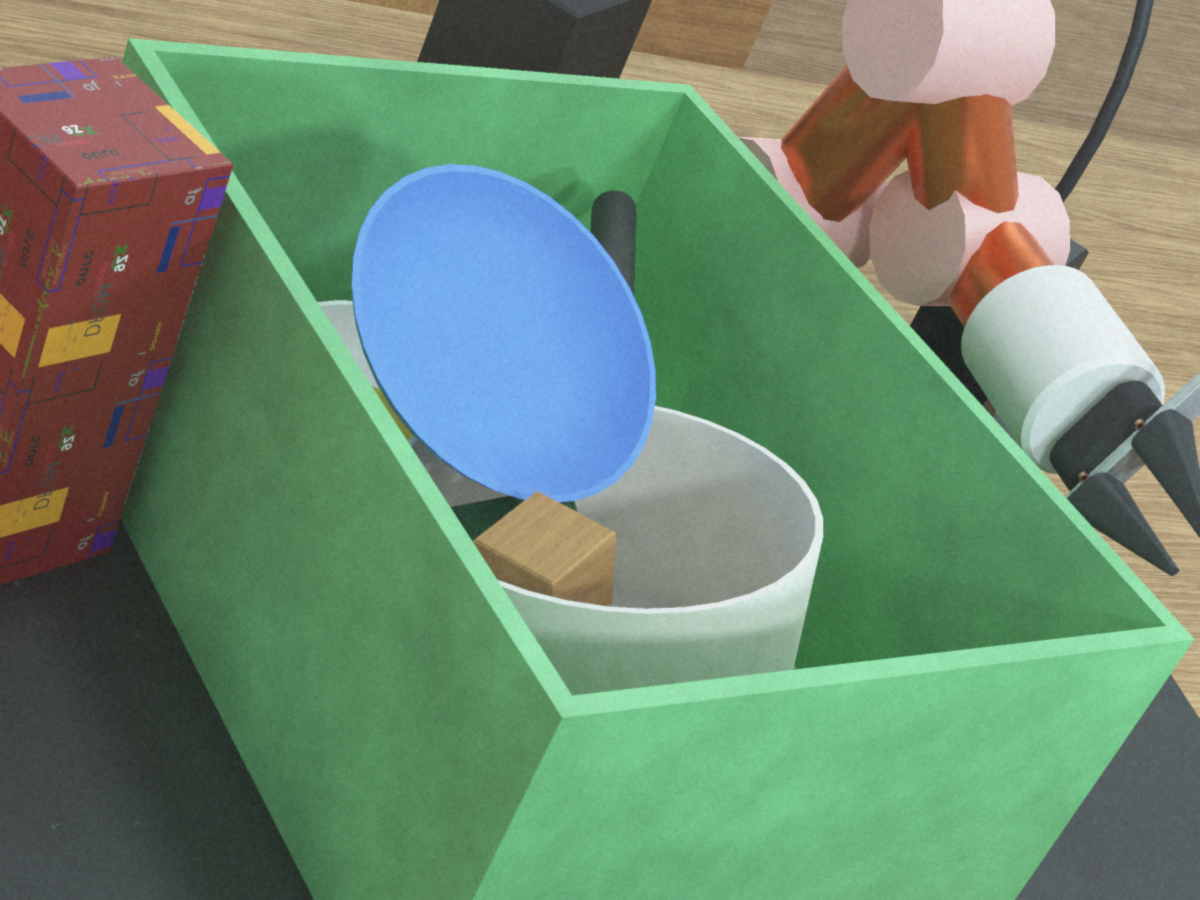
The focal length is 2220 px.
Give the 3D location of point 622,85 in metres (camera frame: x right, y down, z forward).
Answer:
(0.011, -0.177, 1.080)

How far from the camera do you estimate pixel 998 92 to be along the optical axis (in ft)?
3.426

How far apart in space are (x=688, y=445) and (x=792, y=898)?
0.199 meters

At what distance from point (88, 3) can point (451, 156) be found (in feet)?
1.227

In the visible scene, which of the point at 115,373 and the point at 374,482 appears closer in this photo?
the point at 374,482

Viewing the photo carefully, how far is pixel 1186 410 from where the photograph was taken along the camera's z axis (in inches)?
38.34

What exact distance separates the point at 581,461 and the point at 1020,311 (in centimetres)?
24.0

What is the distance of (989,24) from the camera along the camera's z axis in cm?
101.7

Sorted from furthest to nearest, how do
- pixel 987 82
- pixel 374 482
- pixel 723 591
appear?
1. pixel 987 82
2. pixel 723 591
3. pixel 374 482

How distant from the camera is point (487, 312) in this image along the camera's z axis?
927 mm

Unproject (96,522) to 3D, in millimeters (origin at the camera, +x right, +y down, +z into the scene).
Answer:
(-207, 30, 915)

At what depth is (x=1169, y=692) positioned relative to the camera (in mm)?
1152

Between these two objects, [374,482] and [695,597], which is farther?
[695,597]

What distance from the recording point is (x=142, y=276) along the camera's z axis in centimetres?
83.5

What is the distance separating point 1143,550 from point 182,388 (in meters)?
0.413

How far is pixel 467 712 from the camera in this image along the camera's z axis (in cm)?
73.5

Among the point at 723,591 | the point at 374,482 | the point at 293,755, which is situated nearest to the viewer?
the point at 374,482

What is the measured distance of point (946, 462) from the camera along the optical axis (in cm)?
96.1

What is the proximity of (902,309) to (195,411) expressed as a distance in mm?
614

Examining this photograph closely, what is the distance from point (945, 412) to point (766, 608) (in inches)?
7.12

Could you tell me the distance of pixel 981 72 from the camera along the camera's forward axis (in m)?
1.025

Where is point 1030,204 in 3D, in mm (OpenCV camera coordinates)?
(212, -121, 1096)
